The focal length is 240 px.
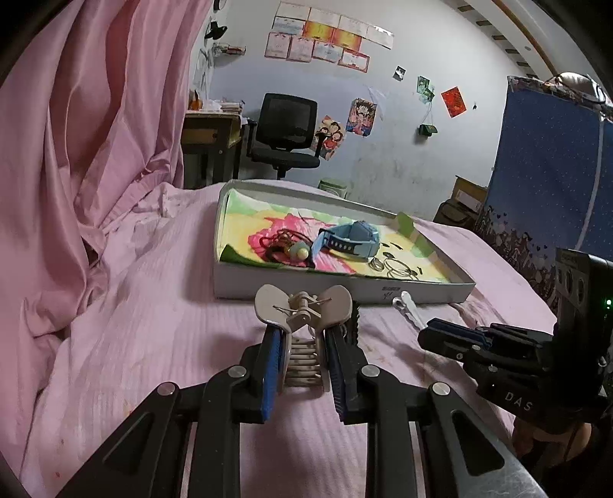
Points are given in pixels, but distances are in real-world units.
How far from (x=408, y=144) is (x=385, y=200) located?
687 millimetres

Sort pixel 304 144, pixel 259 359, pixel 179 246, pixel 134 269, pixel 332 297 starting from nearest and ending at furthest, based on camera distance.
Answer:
pixel 259 359 → pixel 332 297 → pixel 134 269 → pixel 179 246 → pixel 304 144

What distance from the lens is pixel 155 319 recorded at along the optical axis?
0.145 metres

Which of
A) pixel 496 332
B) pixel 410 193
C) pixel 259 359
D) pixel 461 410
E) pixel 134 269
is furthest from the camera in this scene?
pixel 410 193

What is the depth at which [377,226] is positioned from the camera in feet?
1.501

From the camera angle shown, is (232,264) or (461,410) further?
(232,264)

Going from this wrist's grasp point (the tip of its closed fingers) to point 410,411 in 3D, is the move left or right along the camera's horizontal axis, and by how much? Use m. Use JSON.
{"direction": "right", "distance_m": 0.037}

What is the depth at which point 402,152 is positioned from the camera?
2.098 metres

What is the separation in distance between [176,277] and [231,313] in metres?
0.070

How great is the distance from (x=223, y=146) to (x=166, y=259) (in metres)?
0.829

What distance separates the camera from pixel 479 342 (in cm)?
12.8

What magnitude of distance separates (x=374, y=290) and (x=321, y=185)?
188.8 cm

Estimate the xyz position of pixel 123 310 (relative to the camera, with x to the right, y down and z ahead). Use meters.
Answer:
(-0.140, 0.034, 0.143)

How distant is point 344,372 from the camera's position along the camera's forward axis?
79 mm

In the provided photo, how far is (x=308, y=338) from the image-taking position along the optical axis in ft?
0.494

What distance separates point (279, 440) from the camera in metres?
0.092

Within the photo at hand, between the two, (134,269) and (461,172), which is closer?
(134,269)

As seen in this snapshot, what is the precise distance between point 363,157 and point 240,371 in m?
2.376

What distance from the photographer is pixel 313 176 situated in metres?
2.126

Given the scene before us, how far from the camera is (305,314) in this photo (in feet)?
0.357

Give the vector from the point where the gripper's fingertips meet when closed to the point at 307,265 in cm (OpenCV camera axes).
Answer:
(0.5, -3.6, 12.3)

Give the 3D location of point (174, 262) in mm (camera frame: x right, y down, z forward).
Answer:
(-128, -4, 211)

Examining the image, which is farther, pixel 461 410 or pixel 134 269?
pixel 134 269

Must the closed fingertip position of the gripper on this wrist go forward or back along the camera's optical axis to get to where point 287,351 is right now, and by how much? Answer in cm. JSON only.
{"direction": "back", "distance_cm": 2.2}

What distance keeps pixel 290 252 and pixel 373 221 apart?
0.904 ft

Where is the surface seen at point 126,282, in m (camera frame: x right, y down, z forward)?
(-0.165, 0.015, 0.175)

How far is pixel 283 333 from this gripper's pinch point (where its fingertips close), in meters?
0.023
